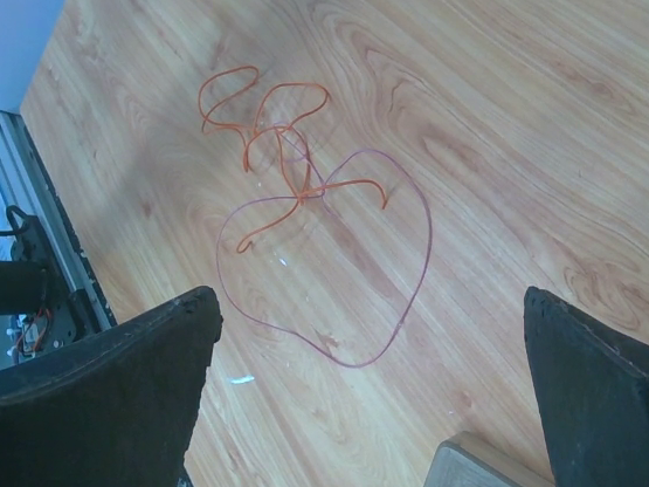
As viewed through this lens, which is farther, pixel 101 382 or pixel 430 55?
pixel 430 55

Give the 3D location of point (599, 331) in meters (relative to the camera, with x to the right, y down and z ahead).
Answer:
(0.057, 0.018, 0.098)

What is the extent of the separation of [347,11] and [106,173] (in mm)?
348

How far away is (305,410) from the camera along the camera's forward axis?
378 mm

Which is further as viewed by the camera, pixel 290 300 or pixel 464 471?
pixel 290 300

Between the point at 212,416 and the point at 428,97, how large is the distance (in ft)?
1.046

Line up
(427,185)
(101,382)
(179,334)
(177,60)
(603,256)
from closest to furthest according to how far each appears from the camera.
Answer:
1. (101,382)
2. (179,334)
3. (603,256)
4. (427,185)
5. (177,60)

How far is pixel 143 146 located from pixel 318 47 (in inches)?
9.55

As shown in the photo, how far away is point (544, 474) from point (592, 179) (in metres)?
0.164

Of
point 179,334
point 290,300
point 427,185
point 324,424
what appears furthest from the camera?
point 290,300

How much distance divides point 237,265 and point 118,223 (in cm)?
19.8

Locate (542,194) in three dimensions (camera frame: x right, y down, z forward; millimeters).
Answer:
(124, -28, 273)

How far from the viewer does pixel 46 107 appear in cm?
70.2

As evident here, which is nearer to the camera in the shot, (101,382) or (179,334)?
(101,382)

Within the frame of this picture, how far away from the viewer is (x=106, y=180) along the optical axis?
58.7 centimetres

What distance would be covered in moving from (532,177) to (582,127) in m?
0.038

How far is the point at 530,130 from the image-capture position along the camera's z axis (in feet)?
0.917

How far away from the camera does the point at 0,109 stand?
0.791m

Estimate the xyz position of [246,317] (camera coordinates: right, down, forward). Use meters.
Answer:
(-0.063, 0.061, 0.427)

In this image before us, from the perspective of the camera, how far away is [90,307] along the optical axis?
0.589 meters

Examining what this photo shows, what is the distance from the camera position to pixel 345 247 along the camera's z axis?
0.364 metres

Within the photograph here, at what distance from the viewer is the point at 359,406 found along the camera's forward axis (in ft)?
1.138

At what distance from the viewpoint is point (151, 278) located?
51.9cm
